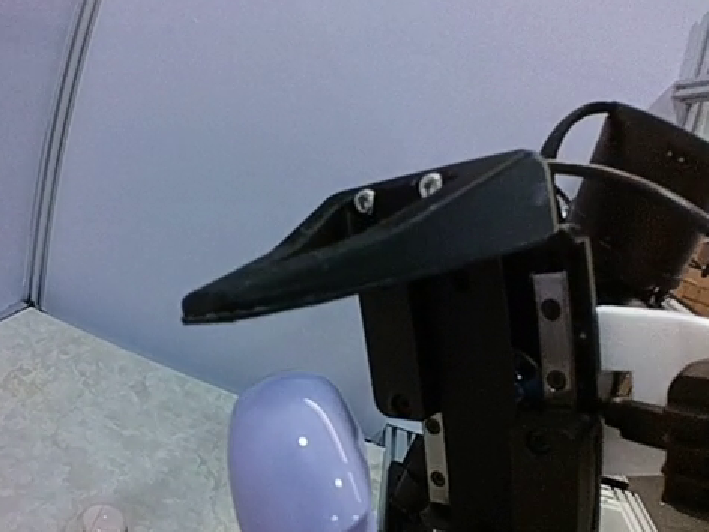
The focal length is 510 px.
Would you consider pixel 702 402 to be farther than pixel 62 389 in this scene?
No

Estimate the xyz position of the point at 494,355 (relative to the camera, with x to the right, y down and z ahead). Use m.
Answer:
(0.039, 0.024, 0.138)

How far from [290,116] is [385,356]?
0.682 meters

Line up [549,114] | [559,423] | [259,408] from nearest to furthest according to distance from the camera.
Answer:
[259,408] < [559,423] < [549,114]

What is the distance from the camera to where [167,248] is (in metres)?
0.840

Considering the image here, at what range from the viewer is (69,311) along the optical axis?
88.8cm

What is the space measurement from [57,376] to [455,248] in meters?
0.760

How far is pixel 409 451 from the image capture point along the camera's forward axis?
0.788 m

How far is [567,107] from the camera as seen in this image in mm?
730

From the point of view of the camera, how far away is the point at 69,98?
2.589ft

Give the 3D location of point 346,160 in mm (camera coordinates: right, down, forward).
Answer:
(-12, -163, 781)

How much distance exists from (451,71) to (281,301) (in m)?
0.736

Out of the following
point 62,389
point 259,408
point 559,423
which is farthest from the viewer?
point 62,389

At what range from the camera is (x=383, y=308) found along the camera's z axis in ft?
0.497

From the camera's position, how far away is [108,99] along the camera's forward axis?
793 millimetres

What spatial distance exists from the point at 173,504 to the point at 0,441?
0.237 m

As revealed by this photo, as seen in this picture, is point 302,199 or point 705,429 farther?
point 302,199

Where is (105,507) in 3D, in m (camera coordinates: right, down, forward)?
(-0.268, 0.263, 0.468)

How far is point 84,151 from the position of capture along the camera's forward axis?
0.816 metres

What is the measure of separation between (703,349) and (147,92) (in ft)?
2.833

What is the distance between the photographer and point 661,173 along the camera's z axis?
0.514 ft

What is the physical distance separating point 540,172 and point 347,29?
0.719 m

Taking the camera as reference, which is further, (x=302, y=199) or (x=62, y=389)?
(x=302, y=199)
